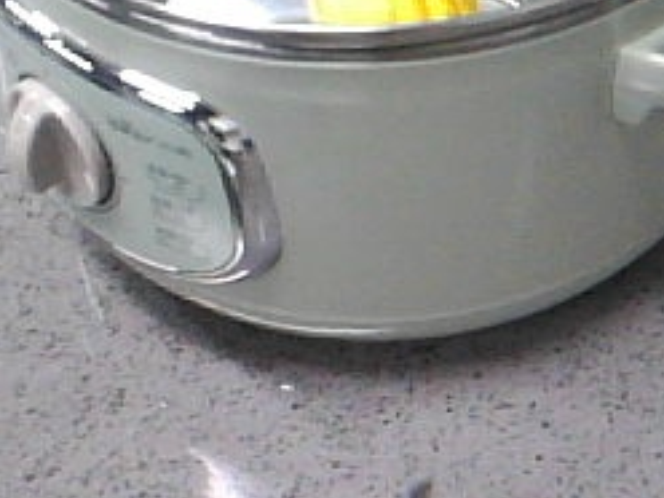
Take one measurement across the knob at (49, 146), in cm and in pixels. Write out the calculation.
True span ≈ 3.8 cm
Opposite edges: (11, 95), (93, 205)
Apparent span = √((93 - 11)² + (205 - 95)²) = 137 px
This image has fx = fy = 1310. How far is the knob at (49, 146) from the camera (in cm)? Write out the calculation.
Depth = focal length · true span / apparent span = 1310 · 3.8 / 137 = 36.3 cm
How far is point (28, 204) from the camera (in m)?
0.46
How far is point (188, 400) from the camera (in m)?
0.41
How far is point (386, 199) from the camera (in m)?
0.34
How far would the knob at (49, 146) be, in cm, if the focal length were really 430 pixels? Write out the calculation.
Depth = focal length · true span / apparent span = 430 · 3.8 / 137 = 11.9 cm
